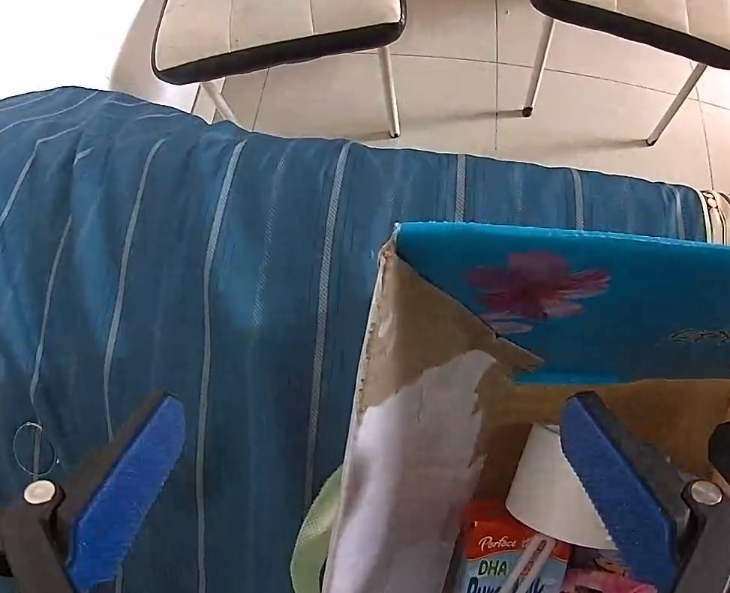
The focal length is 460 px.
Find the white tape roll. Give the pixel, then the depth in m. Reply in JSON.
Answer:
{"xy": [547, 489], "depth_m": 0.165}

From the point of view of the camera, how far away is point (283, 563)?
231 mm

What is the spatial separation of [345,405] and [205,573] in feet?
0.475

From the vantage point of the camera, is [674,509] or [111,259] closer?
[674,509]

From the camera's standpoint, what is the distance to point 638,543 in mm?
69

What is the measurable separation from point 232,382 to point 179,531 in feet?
0.344

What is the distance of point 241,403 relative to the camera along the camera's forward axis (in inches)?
9.43

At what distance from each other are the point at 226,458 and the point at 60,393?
0.396 ft

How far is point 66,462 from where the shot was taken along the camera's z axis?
24.0 cm

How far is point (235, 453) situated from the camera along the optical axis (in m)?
0.238

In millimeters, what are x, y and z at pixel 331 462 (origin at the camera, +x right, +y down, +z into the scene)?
(-18, 87, 232)

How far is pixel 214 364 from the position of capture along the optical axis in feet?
0.800

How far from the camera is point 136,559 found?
9.27 inches

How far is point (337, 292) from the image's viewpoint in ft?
0.795

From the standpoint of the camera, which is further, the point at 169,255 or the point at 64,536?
the point at 169,255

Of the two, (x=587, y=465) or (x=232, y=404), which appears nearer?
(x=587, y=465)

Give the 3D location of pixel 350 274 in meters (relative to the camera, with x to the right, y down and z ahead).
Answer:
(-0.008, -0.011, 0.244)

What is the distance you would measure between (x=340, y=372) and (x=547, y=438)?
0.109 metres
